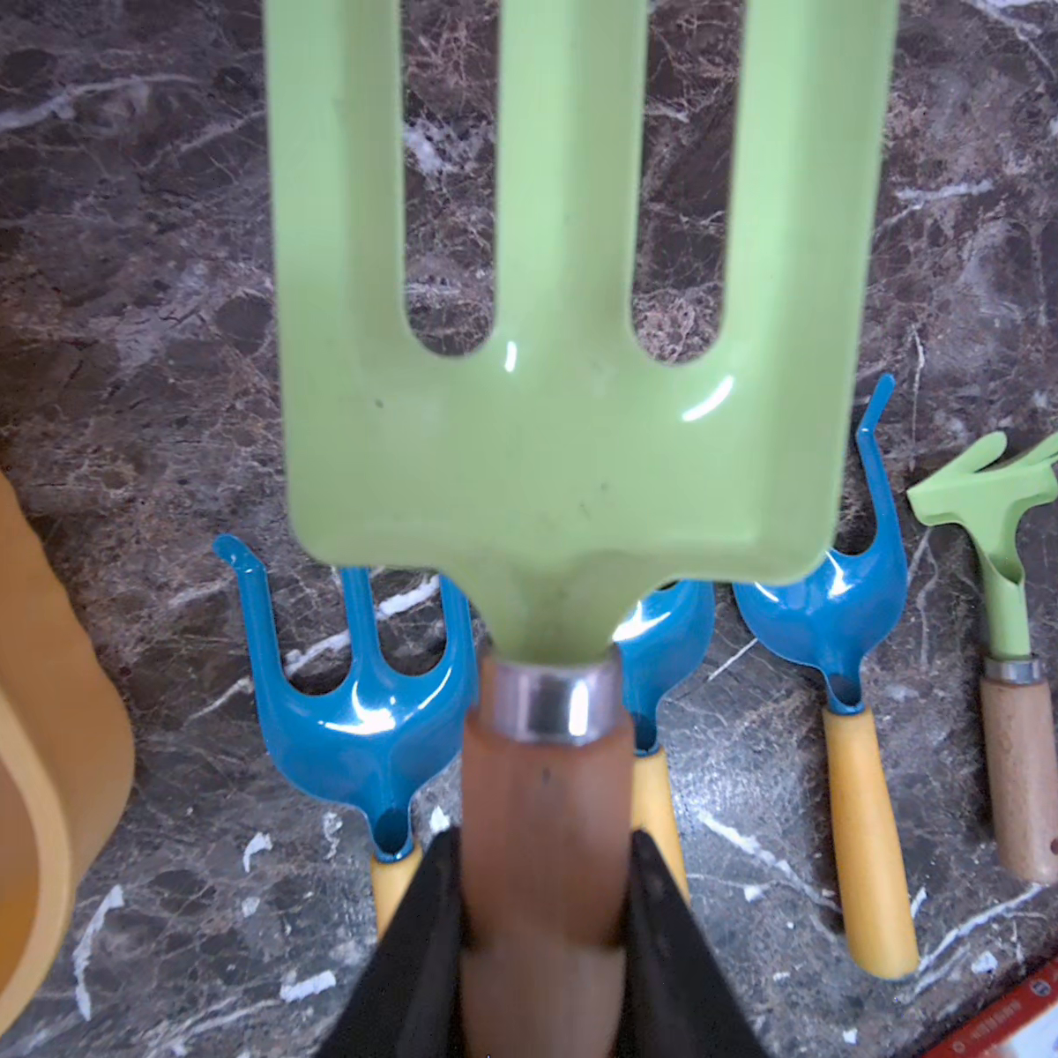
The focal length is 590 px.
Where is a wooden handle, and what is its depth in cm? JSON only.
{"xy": [1024, 777], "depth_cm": 24.0}
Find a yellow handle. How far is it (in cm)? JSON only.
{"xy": [865, 828], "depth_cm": 22.5}
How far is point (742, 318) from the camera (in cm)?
6.6
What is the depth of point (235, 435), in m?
0.186
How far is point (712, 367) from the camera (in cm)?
6.7
